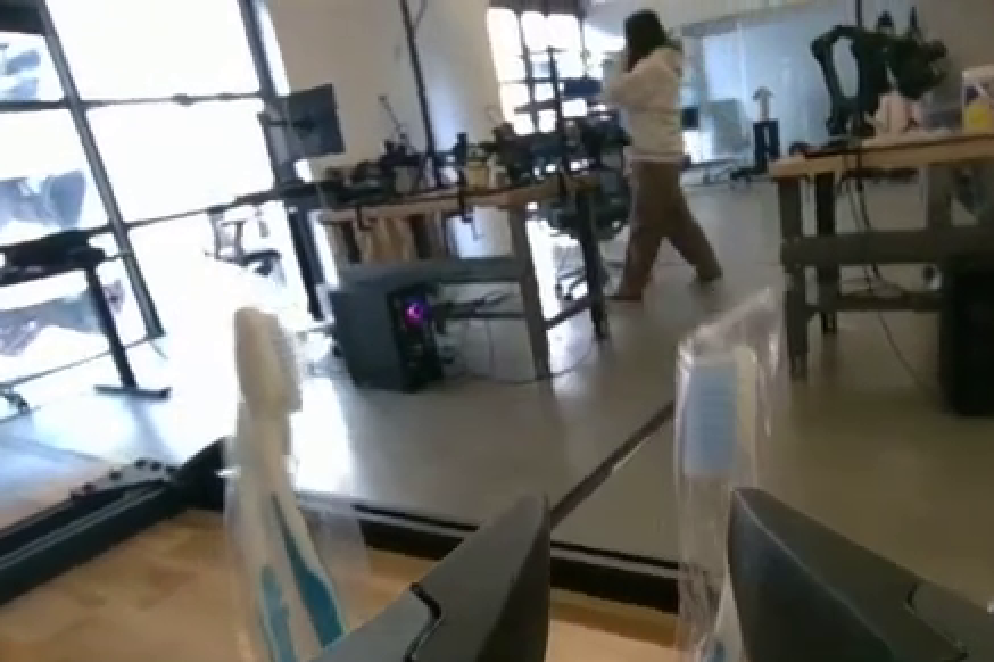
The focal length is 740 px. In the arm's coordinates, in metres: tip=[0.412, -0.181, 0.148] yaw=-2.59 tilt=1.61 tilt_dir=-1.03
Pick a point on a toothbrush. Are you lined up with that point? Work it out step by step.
Toothbrush: at (301, 613)
Going straight down, the gripper lands: below the image
Offset right in the image ≈ -0.103 m
Offset up in the image ≈ 0.086 m
Image right, in the arm's axes = (cos(yaw), sin(yaw)) = (cos(-2.59), sin(-2.59)) = (-0.852, -0.524)
Image up, in the arm's axes = (-sin(yaw), cos(yaw)) = (0.524, -0.852)
Move = offset right × image right + offset up × image up = -0.103 × (-0.852, -0.524) + 0.086 × (0.524, -0.852) = (0.133, -0.019) m
Target = tip + move = (0.412, -0.181) + (0.133, -0.019) = (0.545, -0.200) m
Length of the move = √(0.133² + (-0.019)²) = 0.134 m
Lined up (within 0.02 m)? 0.134 ≥ 0.02, so no
